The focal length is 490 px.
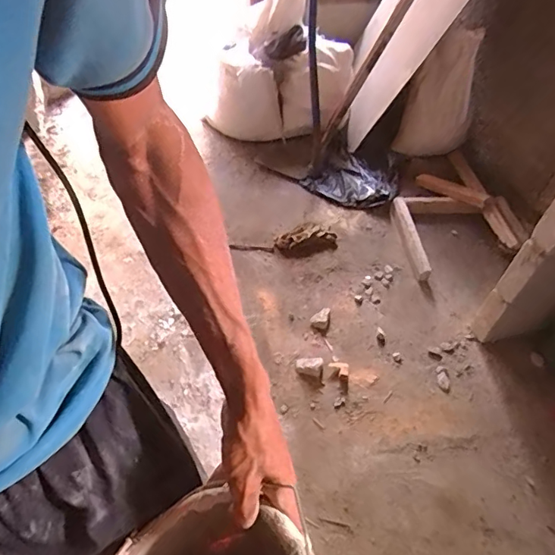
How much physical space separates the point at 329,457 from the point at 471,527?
1.291 feet

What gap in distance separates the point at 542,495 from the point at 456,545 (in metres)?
0.303

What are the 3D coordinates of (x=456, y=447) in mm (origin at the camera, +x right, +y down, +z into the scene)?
(501, 477, 1372)

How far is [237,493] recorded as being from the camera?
0.423 meters

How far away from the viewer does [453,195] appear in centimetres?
209.1

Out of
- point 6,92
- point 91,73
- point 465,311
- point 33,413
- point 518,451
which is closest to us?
point 6,92

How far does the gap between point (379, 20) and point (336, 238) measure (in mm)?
1423

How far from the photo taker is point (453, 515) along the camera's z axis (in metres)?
1.262

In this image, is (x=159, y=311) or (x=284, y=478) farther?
(x=159, y=311)

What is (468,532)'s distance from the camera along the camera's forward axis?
1.238 m

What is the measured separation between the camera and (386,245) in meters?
1.914

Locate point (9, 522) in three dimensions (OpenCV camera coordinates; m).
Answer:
(-0.224, 0.204, 0.409)

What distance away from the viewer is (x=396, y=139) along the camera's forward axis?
7.975ft

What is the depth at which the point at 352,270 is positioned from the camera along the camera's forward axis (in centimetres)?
179.4

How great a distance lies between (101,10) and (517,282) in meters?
1.418

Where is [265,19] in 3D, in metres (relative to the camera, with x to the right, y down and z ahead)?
(-0.058, -1.263, 2.394)

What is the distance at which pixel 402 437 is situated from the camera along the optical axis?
138.4cm

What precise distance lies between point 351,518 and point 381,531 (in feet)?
0.260

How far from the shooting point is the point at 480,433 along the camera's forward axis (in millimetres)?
1398

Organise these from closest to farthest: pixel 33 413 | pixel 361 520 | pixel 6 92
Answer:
1. pixel 6 92
2. pixel 33 413
3. pixel 361 520

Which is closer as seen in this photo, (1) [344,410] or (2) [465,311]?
(1) [344,410]

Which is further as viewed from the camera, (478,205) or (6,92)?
(478,205)

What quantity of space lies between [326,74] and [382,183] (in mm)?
535
